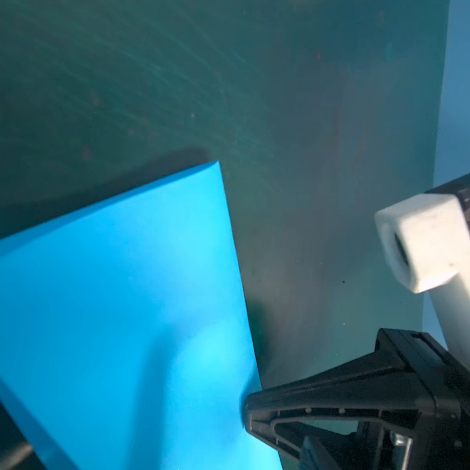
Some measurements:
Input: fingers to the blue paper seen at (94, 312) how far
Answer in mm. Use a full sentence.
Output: The distance from the fingertips to the blue paper is 52 millimetres.
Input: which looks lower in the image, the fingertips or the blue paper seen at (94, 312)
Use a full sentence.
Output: In the image, the fingertips appear lower than the blue paper seen at (94, 312).
